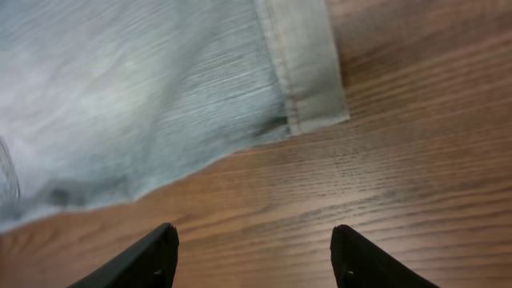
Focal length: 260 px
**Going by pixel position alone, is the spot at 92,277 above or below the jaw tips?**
below

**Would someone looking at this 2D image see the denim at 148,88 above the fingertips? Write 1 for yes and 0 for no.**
1

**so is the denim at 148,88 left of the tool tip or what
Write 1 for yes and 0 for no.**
1

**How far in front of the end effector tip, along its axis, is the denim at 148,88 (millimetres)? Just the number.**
117

